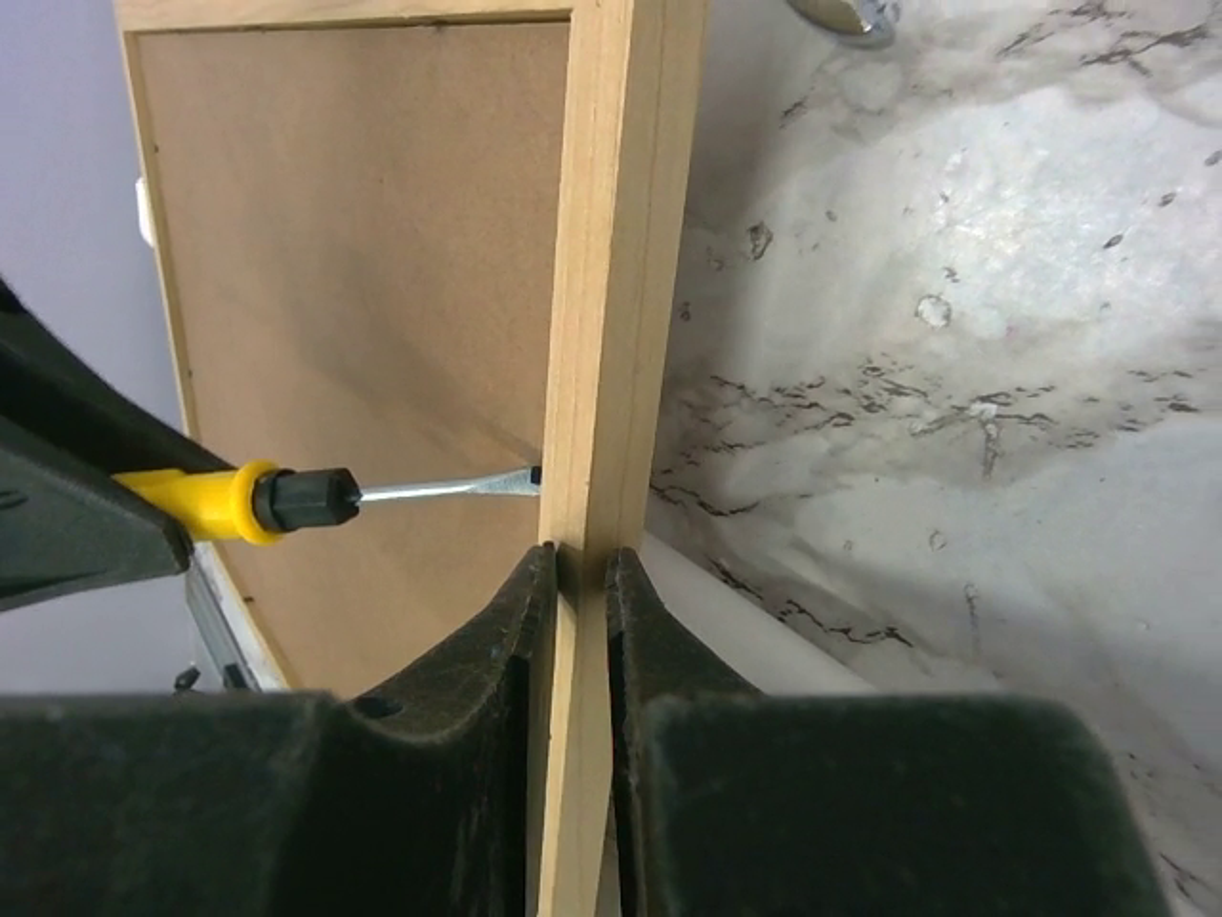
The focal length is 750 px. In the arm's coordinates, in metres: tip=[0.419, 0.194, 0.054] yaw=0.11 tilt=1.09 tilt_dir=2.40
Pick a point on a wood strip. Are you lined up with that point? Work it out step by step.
Wood strip: at (583, 765)
Where the gripper would land if it went straight down: (589, 561)
Gap right in the picture ~ -0.014 m
Gap up in the picture ~ -0.052 m
Picture right, in the arm's axes = (cos(yaw), sin(yaw)) = (cos(0.11), sin(0.11)) = (0.994, 0.110)
Picture up, in the arm's axes = (-sin(yaw), cos(yaw)) = (-0.110, 0.994)
Move = gap right * picture right + gap up * picture up = -0.014 * (0.994, 0.110) + (-0.052) * (-0.110, 0.994) = (-0.008, -0.053) m
New position = tip + move = (0.419, 0.194) + (-0.008, -0.053) = (0.411, 0.141) m
Length of the move = sqrt((-0.008)**2 + (-0.053)**2) = 0.054 m
Lined up (within 0.02 m)? 0.054 >= 0.02, so no
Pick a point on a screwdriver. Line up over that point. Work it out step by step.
Screwdriver: at (306, 497)
Where the gripper would land if it went straight down: (589, 561)
Gap right in the picture ~ -0.050 m
Gap up in the picture ~ 0.011 m
Picture right, in the arm's axes = (cos(yaw), sin(yaw)) = (cos(0.11), sin(0.11)) = (0.994, 0.110)
Picture up, in the arm's axes = (-sin(yaw), cos(yaw)) = (-0.110, 0.994)
Move = gap right * picture right + gap up * picture up = -0.050 * (0.994, 0.110) + 0.011 * (-0.110, 0.994) = (-0.051, 0.005) m
New position = tip + move = (0.419, 0.194) + (-0.051, 0.005) = (0.368, 0.199) m
Length of the move = sqrt((-0.051)**2 + 0.005**2) = 0.051 m
Lined up already (within 0.02 m)? 0.051 >= 0.02, so no
